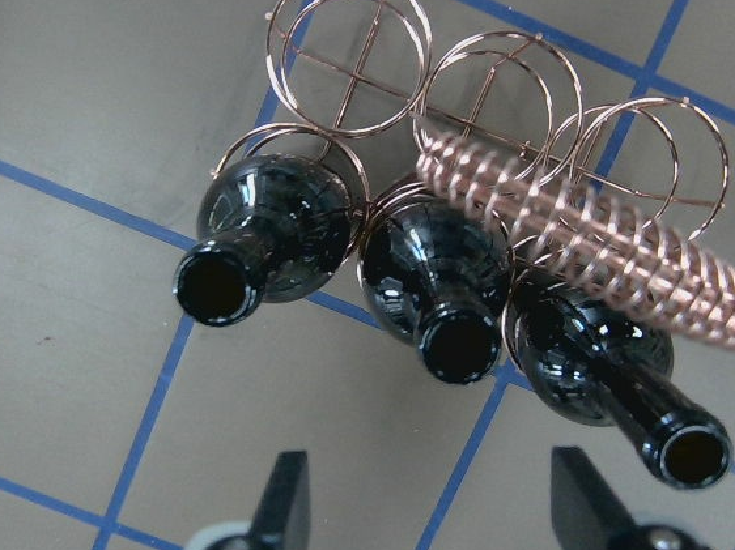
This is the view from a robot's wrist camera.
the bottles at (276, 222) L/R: left
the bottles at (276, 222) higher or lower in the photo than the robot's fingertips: higher
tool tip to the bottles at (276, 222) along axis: 86 mm
